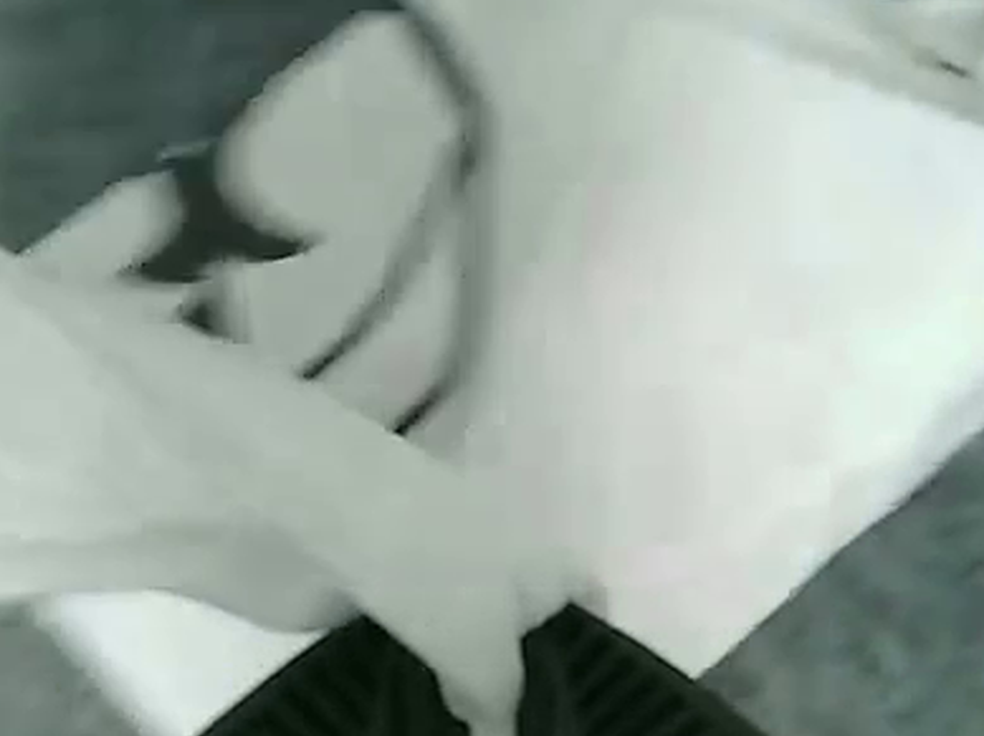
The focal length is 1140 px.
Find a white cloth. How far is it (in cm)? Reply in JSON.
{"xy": [808, 211], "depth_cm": 19.6}
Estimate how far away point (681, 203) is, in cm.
20.0
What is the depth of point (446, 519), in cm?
12.7
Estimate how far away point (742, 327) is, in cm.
20.1
